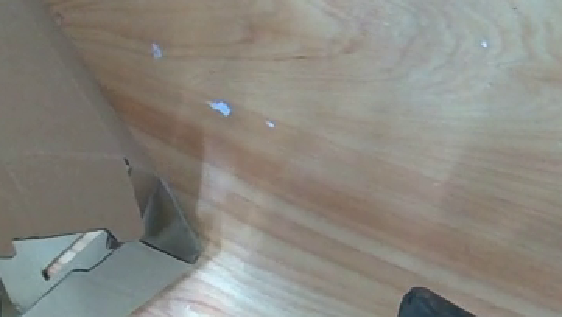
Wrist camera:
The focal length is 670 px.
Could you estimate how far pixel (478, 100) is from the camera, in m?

0.160

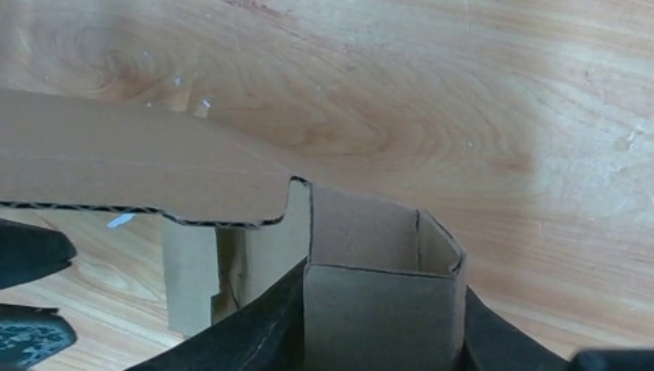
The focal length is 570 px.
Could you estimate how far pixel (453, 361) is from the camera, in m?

0.077

